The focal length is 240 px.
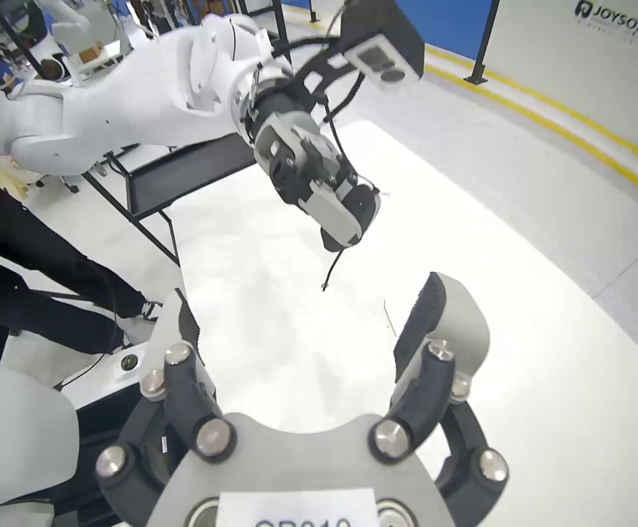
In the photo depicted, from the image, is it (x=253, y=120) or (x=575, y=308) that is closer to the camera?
(x=253, y=120)

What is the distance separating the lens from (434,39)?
5.494ft

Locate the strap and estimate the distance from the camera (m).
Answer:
[329, 274], 0.413 m

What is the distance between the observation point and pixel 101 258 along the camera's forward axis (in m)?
1.328

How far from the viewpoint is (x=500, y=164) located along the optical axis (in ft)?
3.906

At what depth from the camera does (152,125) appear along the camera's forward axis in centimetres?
28.6

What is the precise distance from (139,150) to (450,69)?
98.00 inches

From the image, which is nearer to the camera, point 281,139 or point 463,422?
point 463,422

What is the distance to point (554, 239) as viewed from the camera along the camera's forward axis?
0.944 m

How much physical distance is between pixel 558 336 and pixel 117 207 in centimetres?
116.6

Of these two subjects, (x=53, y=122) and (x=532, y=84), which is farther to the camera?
(x=532, y=84)

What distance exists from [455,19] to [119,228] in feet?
8.469

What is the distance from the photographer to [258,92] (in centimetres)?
21.2

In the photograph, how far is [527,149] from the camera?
1.214 meters

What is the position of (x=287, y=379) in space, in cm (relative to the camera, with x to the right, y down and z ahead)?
(-3.7, 17.4, 35.1)

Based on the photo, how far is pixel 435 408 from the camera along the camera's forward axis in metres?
0.066

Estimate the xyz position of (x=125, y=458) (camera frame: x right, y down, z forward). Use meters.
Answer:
(-0.050, 0.053, 0.061)

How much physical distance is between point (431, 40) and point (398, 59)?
91.16 inches
